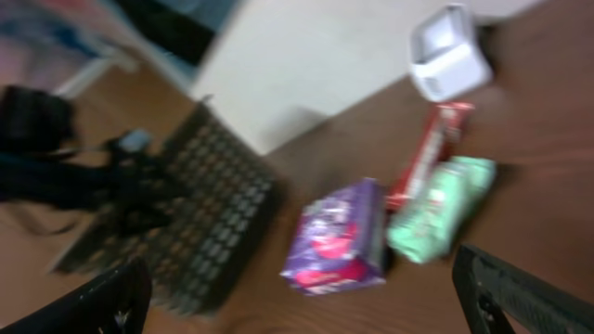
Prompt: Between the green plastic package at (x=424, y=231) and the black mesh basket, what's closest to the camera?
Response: green plastic package

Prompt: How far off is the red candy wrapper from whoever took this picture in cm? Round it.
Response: 37

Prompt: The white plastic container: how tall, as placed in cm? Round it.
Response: 8

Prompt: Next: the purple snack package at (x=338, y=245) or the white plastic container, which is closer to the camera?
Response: purple snack package

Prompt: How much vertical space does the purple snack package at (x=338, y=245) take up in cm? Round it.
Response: 6

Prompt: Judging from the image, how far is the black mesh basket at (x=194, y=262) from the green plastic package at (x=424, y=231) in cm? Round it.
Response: 42

